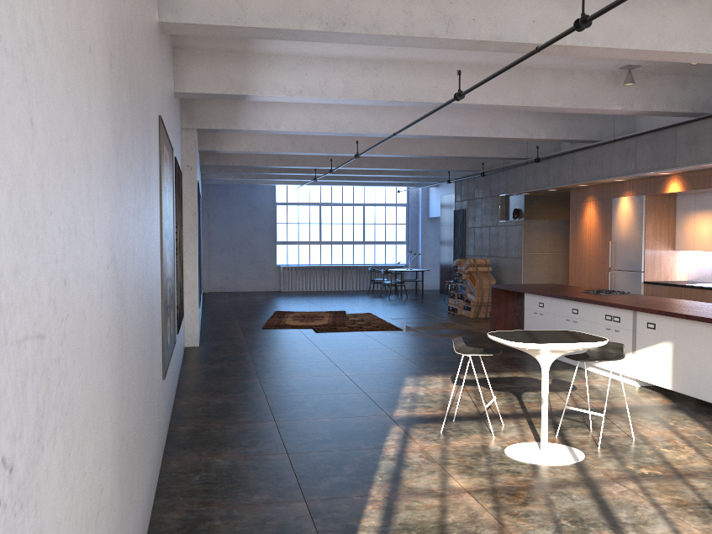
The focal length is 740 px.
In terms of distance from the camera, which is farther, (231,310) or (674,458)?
(231,310)

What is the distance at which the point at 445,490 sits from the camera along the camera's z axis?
16.5 feet

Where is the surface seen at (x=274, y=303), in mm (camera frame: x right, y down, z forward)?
(-2227, 990, 20338)

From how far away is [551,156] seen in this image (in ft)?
46.0

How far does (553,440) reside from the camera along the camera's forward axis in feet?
20.7

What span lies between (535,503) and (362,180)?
17.8m

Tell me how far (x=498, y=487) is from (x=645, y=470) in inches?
47.8

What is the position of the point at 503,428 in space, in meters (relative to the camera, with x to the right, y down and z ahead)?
(1.35, 1.47, 6.72)

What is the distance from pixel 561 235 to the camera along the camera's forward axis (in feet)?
51.5

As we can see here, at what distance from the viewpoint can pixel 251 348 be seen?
38.6ft

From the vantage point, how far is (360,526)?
4.40m

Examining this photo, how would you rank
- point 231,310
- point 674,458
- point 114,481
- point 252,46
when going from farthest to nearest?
point 231,310 → point 252,46 → point 674,458 → point 114,481

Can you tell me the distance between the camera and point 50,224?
5.74ft

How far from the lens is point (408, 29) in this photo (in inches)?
255

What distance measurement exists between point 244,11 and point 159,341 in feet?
9.14

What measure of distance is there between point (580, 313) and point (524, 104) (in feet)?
9.34

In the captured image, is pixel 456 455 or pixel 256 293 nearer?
pixel 456 455

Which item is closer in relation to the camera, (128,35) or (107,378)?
(107,378)

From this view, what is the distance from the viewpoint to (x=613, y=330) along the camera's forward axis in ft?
29.6

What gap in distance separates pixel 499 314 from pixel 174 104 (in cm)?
650

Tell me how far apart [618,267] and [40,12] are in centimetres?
1219

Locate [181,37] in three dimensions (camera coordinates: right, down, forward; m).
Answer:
(-1.95, -2.56, 8.39)

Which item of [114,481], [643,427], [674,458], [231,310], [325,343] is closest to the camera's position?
[114,481]
